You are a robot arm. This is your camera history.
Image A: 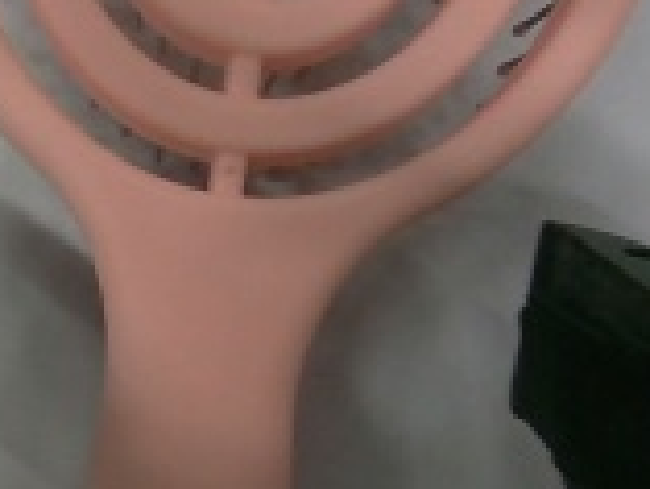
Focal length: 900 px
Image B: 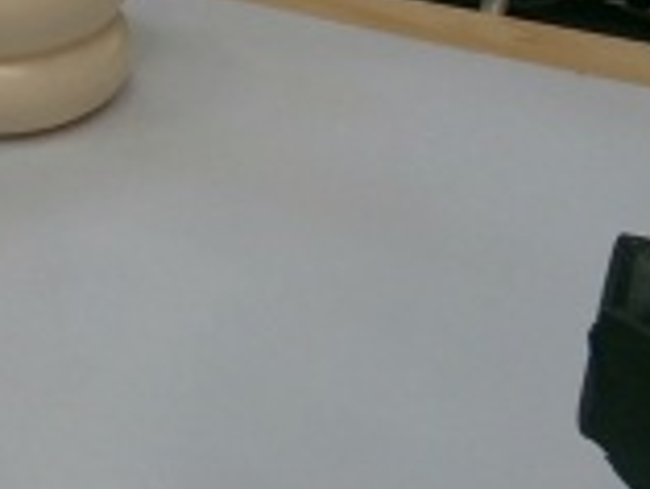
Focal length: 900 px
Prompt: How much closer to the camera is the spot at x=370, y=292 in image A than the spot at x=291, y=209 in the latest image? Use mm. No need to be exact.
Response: 190

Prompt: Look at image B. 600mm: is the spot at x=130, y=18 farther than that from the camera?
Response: No

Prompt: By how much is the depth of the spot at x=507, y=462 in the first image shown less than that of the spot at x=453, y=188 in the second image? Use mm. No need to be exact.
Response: 210

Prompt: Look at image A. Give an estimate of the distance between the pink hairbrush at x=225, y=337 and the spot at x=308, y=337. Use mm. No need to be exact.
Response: 8

